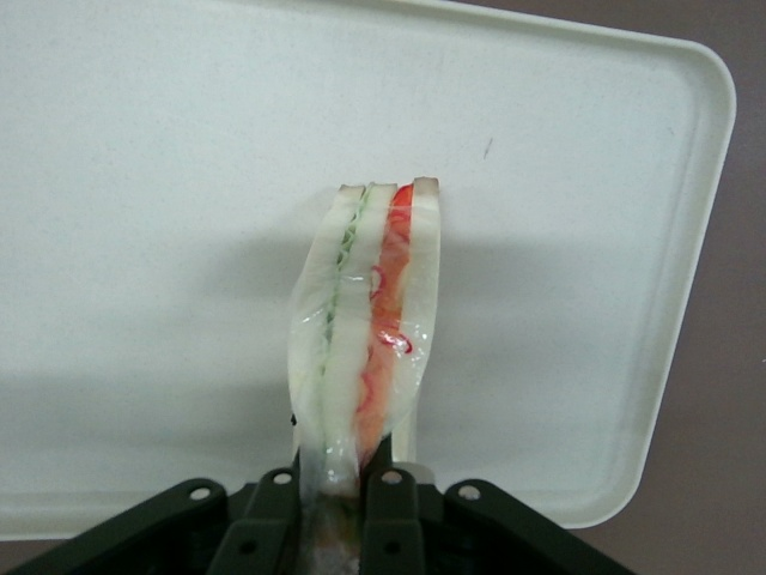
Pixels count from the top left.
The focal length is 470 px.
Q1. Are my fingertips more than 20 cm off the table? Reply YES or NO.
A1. NO.

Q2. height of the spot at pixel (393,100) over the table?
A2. 0.0 cm.

